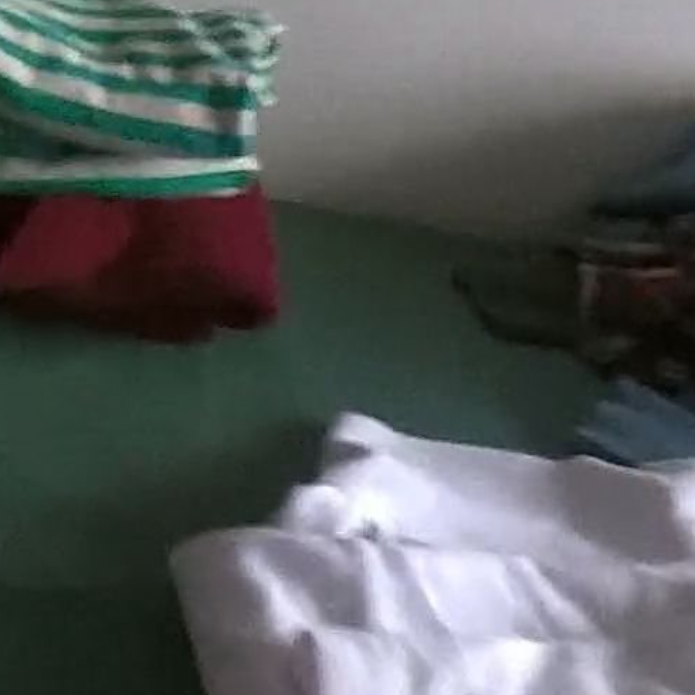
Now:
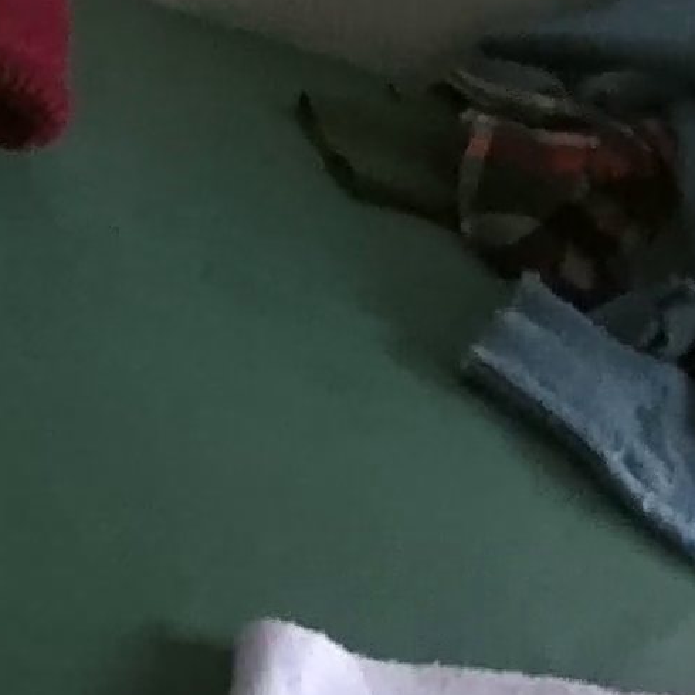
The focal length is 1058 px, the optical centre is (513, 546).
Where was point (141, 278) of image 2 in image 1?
[342, 404]
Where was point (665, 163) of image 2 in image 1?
out of view
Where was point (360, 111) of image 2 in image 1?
[503, 274]
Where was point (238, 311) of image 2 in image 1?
[409, 419]
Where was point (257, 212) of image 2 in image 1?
[423, 356]
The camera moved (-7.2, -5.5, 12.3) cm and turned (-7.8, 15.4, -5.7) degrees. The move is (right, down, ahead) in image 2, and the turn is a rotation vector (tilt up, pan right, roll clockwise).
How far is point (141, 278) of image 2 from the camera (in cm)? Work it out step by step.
In image 1: (342, 404)
Lens distortion: too large to triangulate
Depth ≈ 25.0 cm
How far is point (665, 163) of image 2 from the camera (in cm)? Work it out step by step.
In image 1: out of view, so can't triangulate
Depth ≈ 39.9 cm
